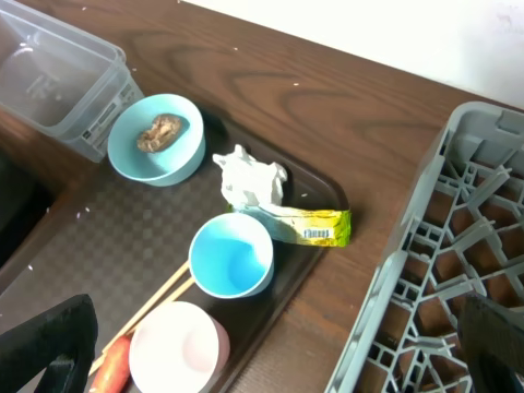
distance gripper fingertips→the small light-blue bowl at [163, 168] (centimeters)?
39.8 centimetres.

Give the horizontal offset in the image from the fingertips to the checker-textured brown serving tray at [106, 250]. [centimeters]
Left: 21.1 centimetres.

What's the along-axis gap between the gripper tips and the checker-textured brown serving tray at [106, 250] (centimeters)?
28.6 centimetres.

